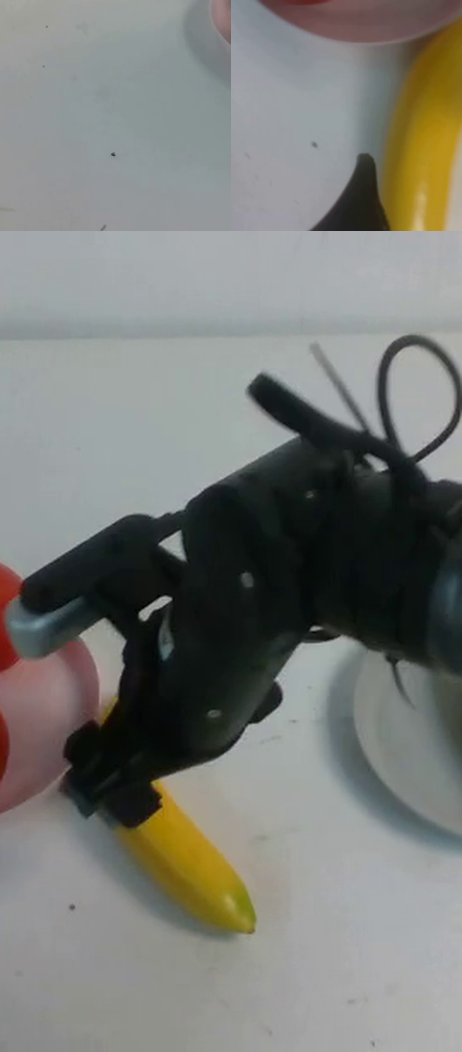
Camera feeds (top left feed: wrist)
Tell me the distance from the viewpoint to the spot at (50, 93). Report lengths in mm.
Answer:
333 millimetres
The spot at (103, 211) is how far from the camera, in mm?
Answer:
259 millimetres
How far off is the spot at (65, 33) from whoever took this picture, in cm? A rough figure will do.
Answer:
38 centimetres
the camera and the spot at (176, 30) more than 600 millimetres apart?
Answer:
no
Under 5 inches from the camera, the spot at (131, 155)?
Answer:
no
